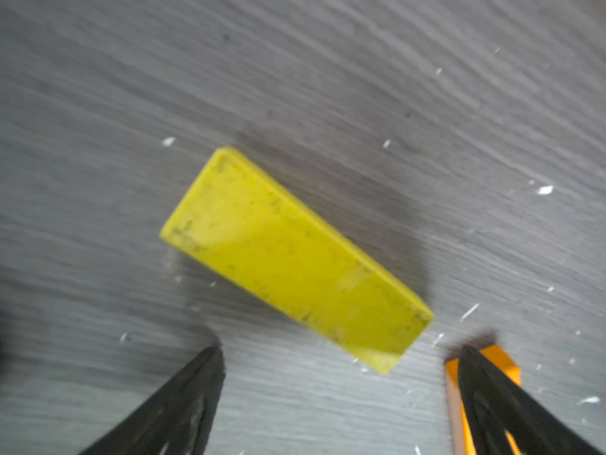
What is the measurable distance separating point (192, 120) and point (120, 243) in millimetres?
42

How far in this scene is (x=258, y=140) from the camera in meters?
0.079

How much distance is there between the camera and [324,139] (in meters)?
0.080

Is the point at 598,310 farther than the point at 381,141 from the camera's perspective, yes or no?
Yes

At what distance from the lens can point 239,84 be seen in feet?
0.244

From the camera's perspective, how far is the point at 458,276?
9.9cm

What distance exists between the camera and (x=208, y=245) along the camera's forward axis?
0.240 ft

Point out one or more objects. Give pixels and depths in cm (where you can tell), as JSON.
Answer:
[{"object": "orange block", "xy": [506, 362]}, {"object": "flat yellow block", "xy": [294, 260], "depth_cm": 7.6}]

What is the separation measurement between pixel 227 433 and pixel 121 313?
0.206 ft

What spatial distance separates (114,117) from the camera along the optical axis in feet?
0.246

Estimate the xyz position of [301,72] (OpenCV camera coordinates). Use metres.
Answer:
(0.000, -0.043, 0.074)

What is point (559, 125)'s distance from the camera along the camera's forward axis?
0.083 meters

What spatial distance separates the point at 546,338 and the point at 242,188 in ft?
0.507

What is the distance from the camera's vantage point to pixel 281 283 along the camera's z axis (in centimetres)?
7.7

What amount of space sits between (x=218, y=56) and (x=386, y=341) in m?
0.098

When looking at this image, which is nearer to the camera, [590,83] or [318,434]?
[590,83]

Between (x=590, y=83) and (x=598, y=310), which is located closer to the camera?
(x=590, y=83)

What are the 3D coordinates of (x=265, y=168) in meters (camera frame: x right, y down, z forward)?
(-0.011, -0.018, 0.082)
